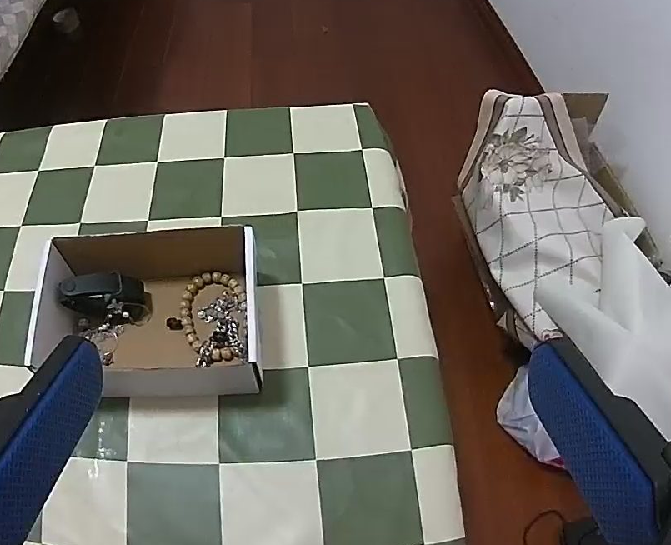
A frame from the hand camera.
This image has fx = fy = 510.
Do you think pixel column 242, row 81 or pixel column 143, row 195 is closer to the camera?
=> Pixel column 143, row 195.
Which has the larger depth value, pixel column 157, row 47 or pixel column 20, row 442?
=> Pixel column 157, row 47.
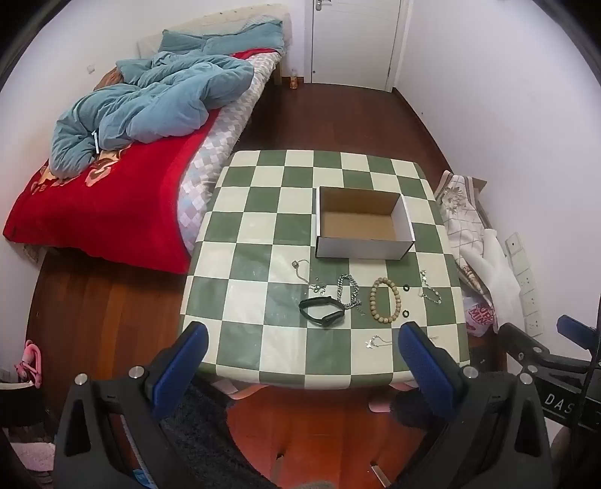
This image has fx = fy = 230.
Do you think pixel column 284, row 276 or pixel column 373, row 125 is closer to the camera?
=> Pixel column 284, row 276.
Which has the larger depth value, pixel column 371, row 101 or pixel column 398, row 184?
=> Pixel column 371, row 101.
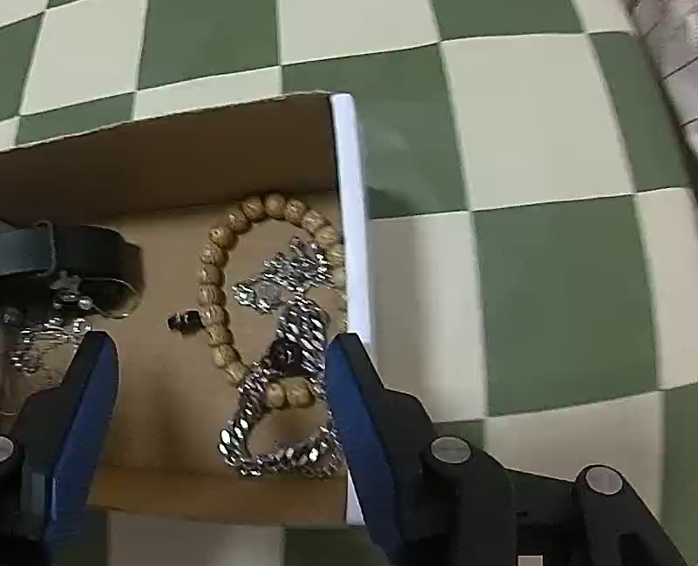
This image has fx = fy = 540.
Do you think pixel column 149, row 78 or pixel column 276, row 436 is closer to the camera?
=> Pixel column 276, row 436.
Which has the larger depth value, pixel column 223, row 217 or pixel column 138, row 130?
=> Pixel column 223, row 217.
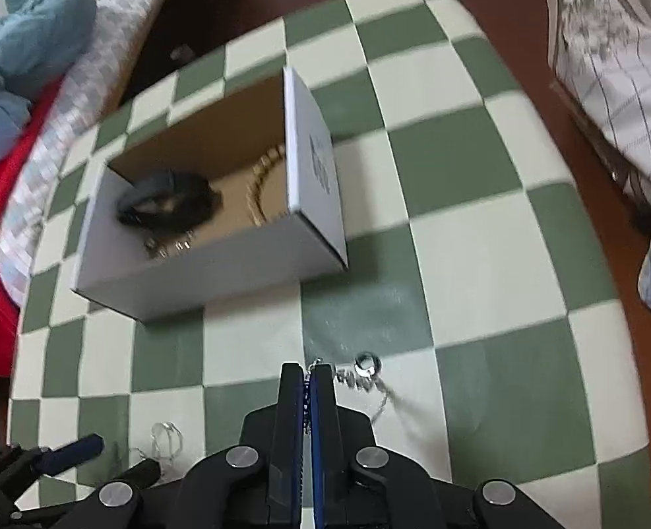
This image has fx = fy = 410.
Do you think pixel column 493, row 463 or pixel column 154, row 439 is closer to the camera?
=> Pixel column 493, row 463.
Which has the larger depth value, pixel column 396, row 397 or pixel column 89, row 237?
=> Pixel column 89, row 237.
